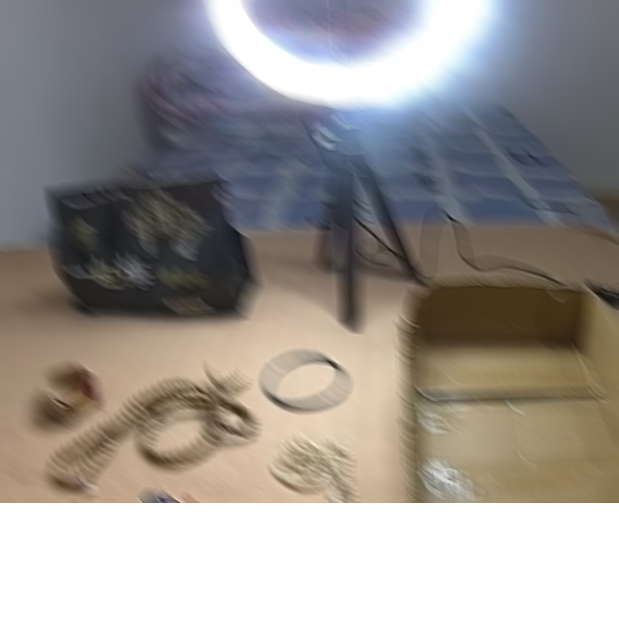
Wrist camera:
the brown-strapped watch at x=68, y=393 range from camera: 46.7 centimeters
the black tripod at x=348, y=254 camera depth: 53.6 centimeters
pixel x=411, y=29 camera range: 44.3 centimeters
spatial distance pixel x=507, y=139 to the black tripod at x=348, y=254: 88.5 centimeters
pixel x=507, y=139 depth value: 124.2 centimeters
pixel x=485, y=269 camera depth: 61.0 centimeters
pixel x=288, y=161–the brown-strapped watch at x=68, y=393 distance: 74.0 centimeters
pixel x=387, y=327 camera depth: 52.0 centimeters
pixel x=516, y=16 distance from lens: 151.4 centimeters
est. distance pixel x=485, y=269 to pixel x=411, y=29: 30.6 centimeters
